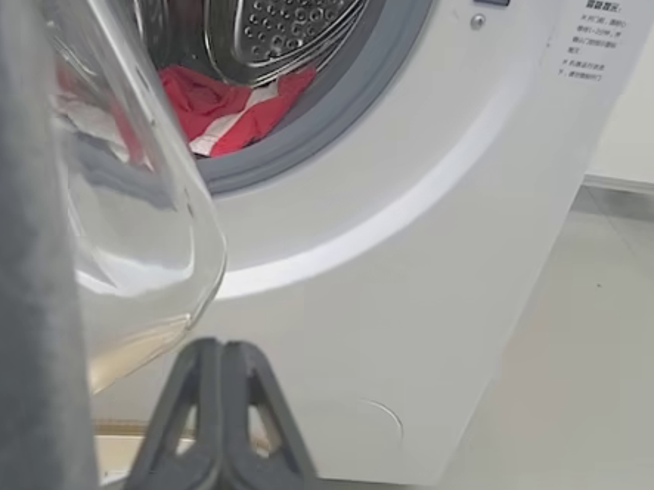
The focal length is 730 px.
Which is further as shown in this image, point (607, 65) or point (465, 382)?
point (465, 382)

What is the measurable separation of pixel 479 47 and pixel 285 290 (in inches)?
7.53

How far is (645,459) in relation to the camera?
30.45 inches

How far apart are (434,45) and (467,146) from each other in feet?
0.214

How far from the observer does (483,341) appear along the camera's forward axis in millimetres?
536

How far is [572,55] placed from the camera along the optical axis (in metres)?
0.414

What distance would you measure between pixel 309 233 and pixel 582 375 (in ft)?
1.643

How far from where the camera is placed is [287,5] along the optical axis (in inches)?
26.28

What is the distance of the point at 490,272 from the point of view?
1.639 feet

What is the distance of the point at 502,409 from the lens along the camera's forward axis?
781 mm

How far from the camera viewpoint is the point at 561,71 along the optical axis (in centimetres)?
41.9

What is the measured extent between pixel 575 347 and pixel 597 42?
0.558m

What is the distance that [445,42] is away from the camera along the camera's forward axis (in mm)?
418

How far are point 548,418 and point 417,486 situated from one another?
19.2cm

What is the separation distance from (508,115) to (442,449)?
0.293 metres

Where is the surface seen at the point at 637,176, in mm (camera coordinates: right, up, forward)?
(456, 101, 1166)

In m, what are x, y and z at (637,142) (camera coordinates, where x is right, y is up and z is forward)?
(0.443, 0.148, 1.129)

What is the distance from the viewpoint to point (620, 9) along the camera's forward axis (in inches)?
15.80

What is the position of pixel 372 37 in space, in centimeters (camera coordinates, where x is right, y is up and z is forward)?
(2.4, 11.4, 40.9)

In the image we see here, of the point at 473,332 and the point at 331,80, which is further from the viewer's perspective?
the point at 473,332
